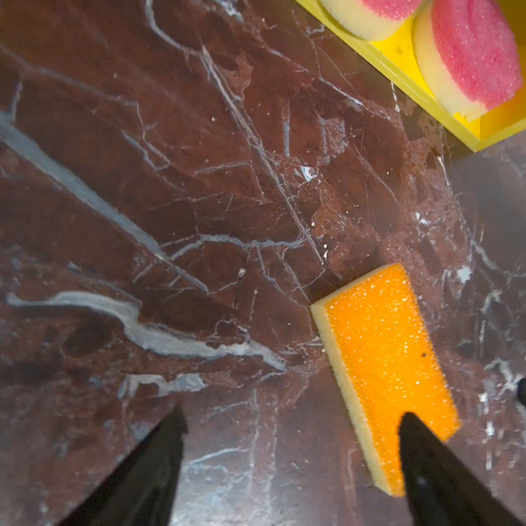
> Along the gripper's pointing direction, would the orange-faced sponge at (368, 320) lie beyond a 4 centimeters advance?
Yes.
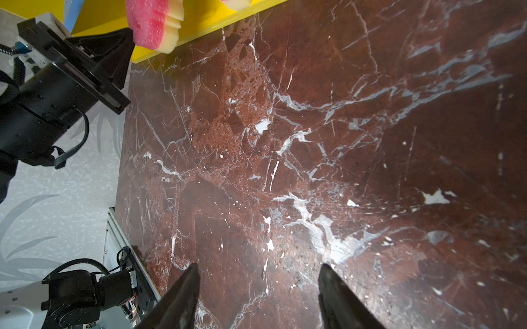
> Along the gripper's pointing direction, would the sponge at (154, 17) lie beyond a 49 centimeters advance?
No.
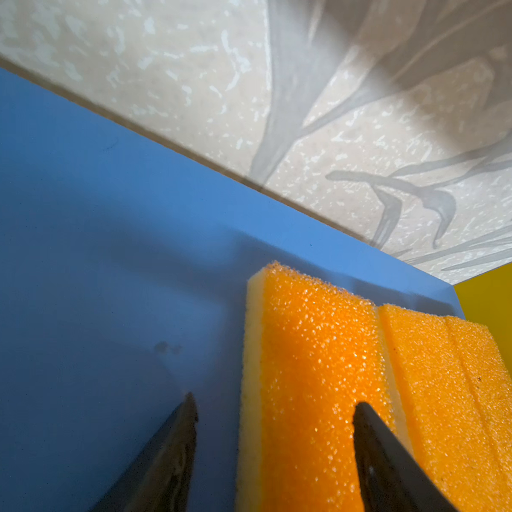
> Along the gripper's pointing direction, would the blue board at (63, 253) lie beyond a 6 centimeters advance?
No.
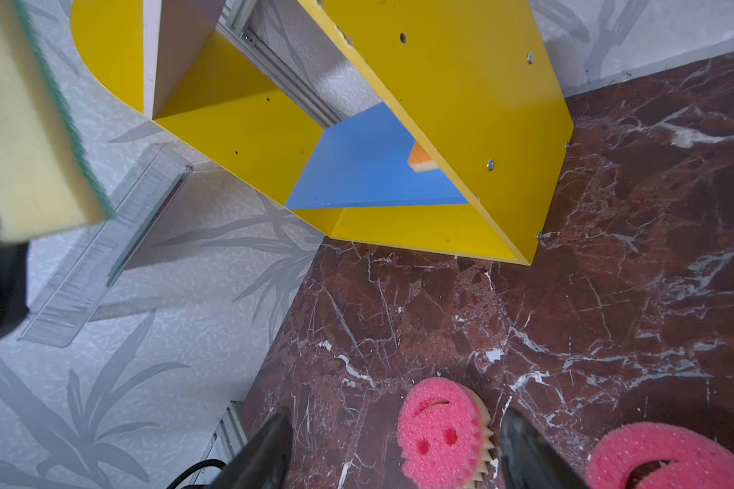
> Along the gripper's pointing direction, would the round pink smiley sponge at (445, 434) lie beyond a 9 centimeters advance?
Yes.
